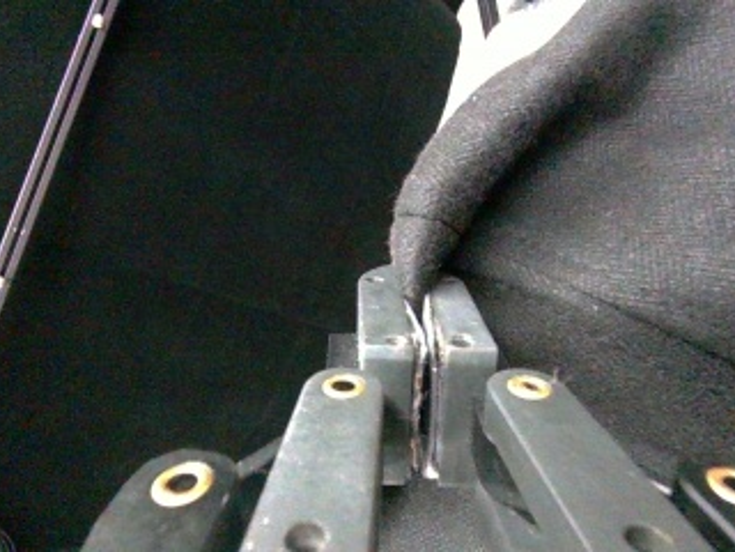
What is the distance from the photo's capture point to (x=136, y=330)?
43.92 inches

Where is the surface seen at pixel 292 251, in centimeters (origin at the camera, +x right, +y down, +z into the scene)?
(-18.5, -6.0, 123.7)

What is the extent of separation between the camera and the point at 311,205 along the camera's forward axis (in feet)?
4.027

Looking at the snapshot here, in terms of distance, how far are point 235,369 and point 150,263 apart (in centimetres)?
33.9

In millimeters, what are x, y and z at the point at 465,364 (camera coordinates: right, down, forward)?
(16, 15, 83)

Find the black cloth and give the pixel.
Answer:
(655, 208)

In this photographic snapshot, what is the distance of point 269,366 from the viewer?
4.231ft

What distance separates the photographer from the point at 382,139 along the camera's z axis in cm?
127.2

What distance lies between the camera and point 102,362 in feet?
3.609

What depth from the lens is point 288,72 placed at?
1124 millimetres

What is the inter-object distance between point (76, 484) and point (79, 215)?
2.085ft

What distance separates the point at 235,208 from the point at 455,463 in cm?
112.1

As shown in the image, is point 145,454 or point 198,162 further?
point 145,454

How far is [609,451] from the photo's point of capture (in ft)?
0.201

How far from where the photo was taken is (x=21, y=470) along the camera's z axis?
1086 millimetres

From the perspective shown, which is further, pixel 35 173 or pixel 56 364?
pixel 56 364

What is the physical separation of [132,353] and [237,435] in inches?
14.09

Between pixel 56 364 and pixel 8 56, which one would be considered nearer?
pixel 8 56
